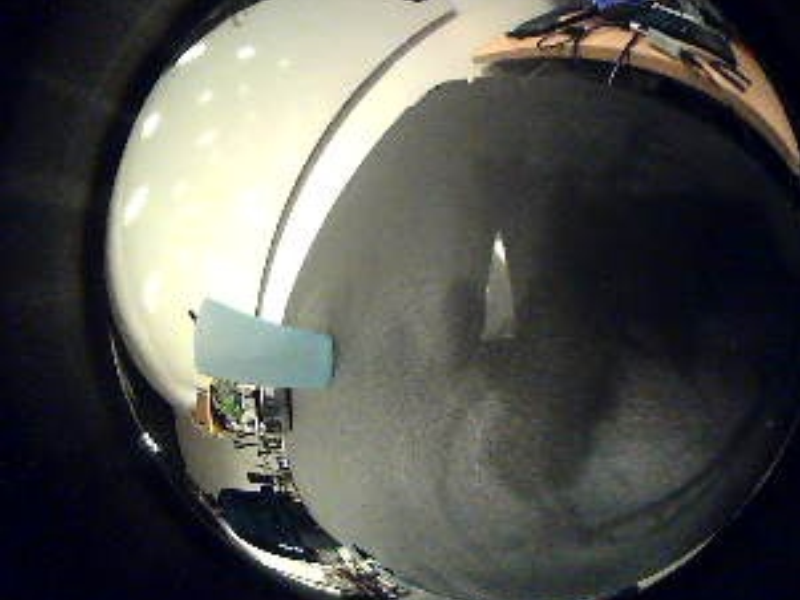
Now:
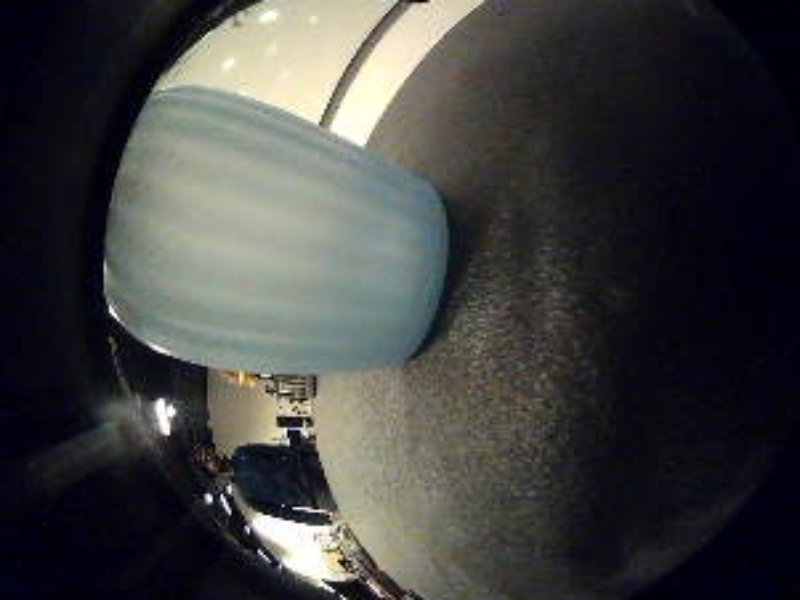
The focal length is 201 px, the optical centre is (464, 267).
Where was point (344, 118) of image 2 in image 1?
[296, 219]
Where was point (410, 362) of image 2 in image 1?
[327, 386]
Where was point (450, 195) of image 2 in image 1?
[333, 338]
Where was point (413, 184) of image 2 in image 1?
[321, 339]
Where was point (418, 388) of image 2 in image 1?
[328, 393]
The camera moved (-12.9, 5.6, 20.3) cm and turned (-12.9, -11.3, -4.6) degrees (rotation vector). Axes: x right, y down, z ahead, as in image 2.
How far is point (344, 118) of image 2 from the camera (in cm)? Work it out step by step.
Same point in image 1: (296, 219)
Lens distortion: too large to triangulate
Depth by eye ≈ 39.8 cm
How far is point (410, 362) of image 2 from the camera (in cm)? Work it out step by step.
Same point in image 1: (327, 386)
Lens distortion: too large to triangulate
Depth by eye ≈ 7.4 cm
